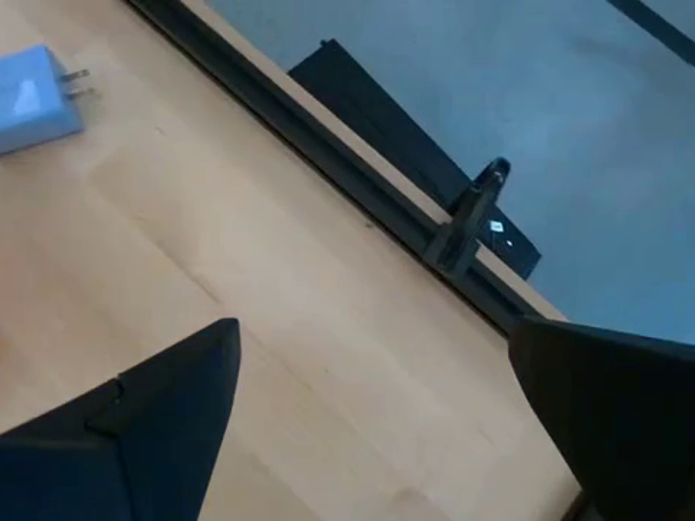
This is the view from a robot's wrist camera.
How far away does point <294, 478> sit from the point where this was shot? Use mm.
Around 260 millimeters.

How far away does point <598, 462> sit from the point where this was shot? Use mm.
Around 80 millimeters.

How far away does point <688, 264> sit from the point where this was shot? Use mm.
Around 1233 millimeters.

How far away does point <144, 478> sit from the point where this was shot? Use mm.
Around 64 millimeters.

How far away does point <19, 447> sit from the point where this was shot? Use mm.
Around 43 millimeters.

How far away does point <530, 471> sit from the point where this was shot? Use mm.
Around 273 millimeters.

